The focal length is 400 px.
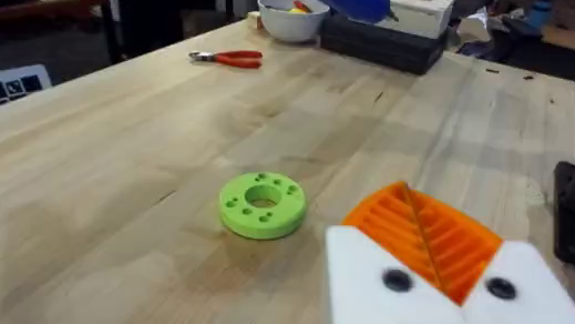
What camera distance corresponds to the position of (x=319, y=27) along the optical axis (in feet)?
2.810

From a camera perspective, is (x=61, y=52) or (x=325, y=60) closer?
(x=325, y=60)

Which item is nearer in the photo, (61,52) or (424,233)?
(424,233)

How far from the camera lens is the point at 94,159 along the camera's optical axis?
19.05 inches

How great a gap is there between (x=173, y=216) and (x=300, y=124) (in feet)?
0.808

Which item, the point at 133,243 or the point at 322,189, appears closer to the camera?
the point at 133,243

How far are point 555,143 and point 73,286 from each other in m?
0.646

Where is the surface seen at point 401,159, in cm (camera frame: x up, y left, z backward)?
(0.4, -15.1, -52.7)

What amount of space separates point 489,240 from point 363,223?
0.136ft

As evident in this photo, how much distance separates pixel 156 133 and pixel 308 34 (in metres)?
0.450

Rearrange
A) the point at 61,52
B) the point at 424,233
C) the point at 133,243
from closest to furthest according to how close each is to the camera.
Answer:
the point at 424,233
the point at 133,243
the point at 61,52

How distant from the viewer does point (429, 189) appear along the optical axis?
476mm

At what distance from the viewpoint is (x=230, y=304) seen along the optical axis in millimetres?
328

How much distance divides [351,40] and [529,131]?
376mm

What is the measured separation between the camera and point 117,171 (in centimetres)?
46.8

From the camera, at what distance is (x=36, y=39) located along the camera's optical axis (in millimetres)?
3364

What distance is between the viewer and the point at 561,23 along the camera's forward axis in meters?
1.608

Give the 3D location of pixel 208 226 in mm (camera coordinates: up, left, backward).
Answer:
(-64, 78, -401)

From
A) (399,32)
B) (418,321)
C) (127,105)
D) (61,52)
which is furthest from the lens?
(61,52)

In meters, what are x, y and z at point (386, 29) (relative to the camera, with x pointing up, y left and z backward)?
(0.267, -0.200, -0.820)

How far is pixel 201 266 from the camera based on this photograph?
0.359m

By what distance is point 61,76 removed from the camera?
2826 millimetres

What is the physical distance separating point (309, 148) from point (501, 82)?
19.06 inches
